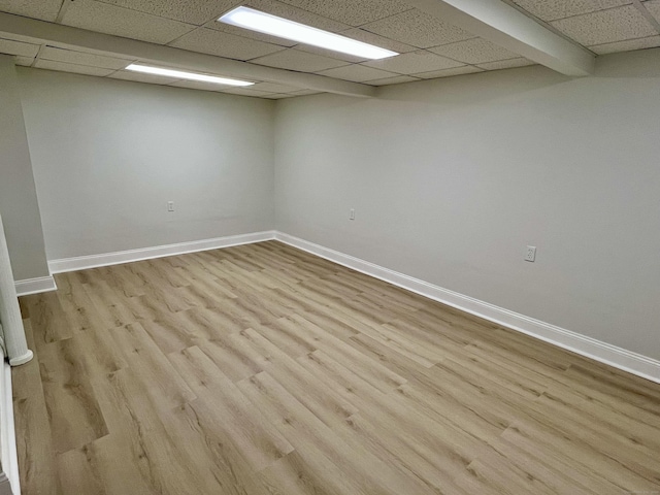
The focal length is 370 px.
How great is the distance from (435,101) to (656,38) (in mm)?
1688

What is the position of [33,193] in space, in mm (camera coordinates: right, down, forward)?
(-2830, -517, 3494)

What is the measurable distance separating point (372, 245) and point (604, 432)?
282 centimetres

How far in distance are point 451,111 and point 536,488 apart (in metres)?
2.97

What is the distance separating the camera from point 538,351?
290 cm

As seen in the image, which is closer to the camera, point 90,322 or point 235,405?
point 235,405

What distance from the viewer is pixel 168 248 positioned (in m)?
4.99

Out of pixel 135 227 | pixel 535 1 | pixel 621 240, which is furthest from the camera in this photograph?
pixel 135 227

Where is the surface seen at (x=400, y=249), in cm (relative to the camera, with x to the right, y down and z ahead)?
(80, 2, 414)

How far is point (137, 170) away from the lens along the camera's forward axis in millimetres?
4535

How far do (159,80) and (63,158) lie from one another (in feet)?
4.43

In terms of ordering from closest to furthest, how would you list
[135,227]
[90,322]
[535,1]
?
1. [535,1]
2. [90,322]
3. [135,227]

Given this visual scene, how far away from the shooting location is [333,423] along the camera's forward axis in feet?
6.76

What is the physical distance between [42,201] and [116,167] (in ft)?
2.71

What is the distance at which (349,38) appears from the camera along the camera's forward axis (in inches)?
92.2

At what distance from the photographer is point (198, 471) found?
67.9 inches

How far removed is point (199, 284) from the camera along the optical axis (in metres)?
4.05

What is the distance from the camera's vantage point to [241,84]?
4.17m

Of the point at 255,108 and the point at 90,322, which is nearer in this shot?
the point at 90,322

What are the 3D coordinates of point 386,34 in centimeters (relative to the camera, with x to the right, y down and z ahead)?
(34, -129, 221)

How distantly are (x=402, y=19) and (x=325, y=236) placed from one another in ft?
11.1

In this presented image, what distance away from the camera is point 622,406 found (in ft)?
7.48
